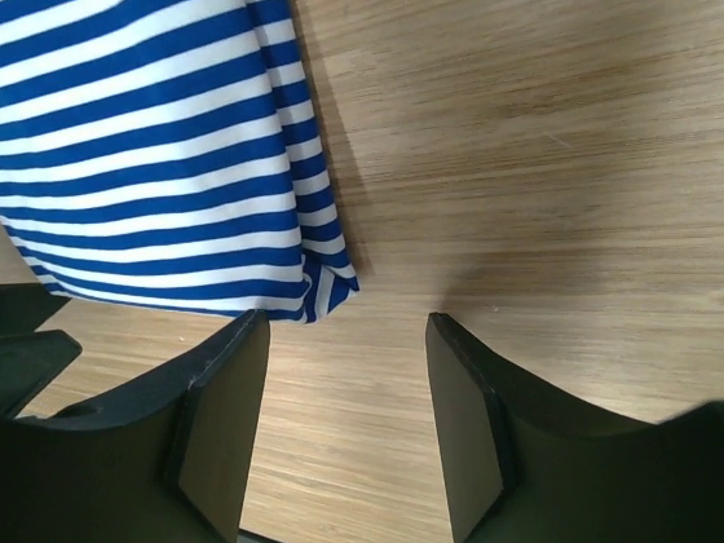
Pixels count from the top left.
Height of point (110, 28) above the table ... 1.8 cm.
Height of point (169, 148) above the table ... 2.1 cm.
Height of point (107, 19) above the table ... 1.8 cm.
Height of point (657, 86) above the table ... 0.0 cm.
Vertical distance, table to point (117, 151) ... 2.1 cm.
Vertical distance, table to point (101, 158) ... 2.1 cm.
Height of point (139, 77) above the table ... 1.9 cm.
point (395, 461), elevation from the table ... 0.0 cm.
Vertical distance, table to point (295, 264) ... 1.8 cm.
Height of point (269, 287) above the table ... 2.1 cm.
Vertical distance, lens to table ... 11.6 cm.
